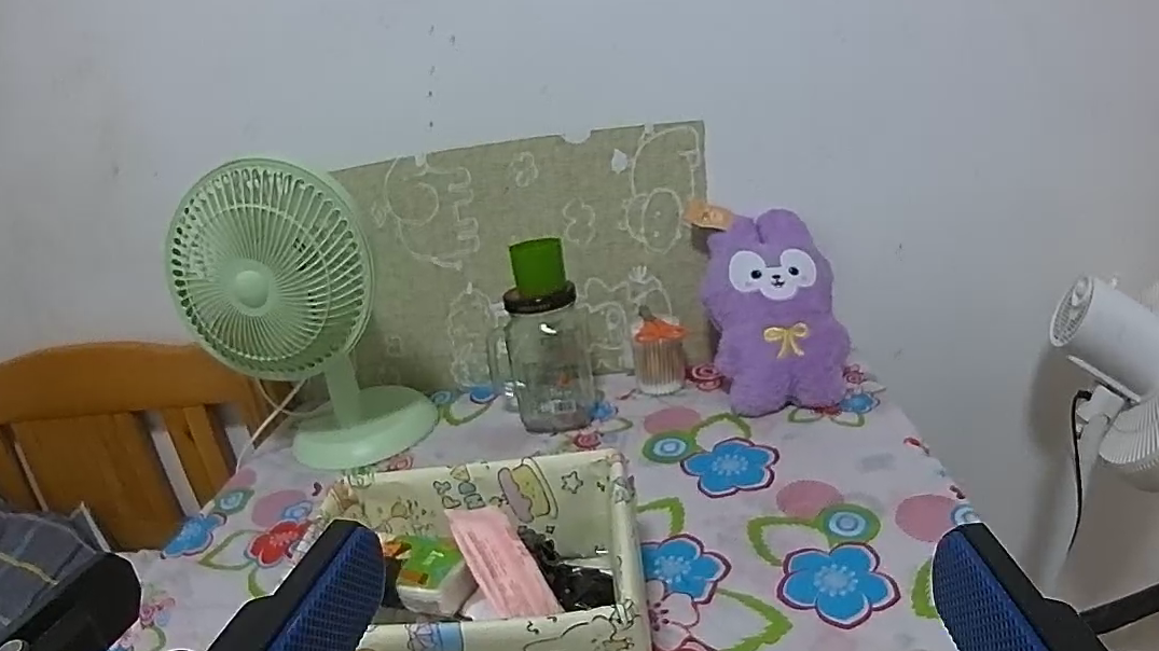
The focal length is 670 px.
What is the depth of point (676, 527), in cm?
49.4
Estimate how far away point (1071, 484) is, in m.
0.888
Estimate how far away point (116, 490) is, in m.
0.804
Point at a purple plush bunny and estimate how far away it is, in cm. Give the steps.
Pixel: (784, 346)
Endpoints: (717, 325), (830, 302)
Apparent size = √((830 − 717)² + (325 − 302)²) = 115 px
Actual size ≈ 11.9 cm
Distance from the camera = focal length × actual size ÷ apparent size = 670 × 11.9 ÷ 115 = 69.3 cm
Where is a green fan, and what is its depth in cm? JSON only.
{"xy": [270, 264], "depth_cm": 50.6}
